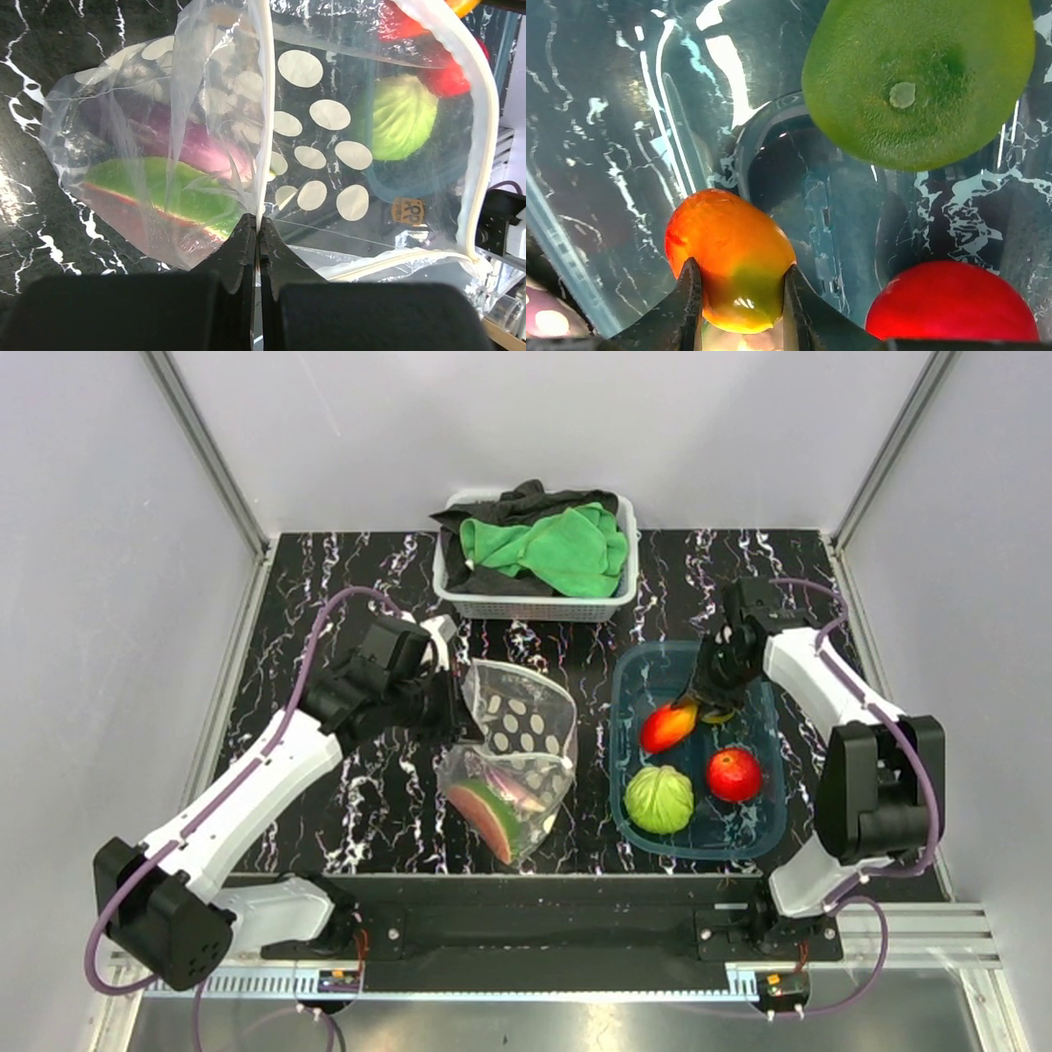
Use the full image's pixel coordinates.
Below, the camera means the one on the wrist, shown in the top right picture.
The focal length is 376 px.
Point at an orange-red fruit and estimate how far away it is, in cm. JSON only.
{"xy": [729, 250], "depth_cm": 13.5}
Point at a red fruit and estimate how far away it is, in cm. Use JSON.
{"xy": [951, 308], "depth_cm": 16.6}
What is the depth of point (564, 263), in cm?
19.7
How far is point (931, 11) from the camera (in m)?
0.102
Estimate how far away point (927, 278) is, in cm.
18.3
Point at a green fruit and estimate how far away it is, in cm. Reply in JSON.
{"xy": [917, 74], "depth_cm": 11.0}
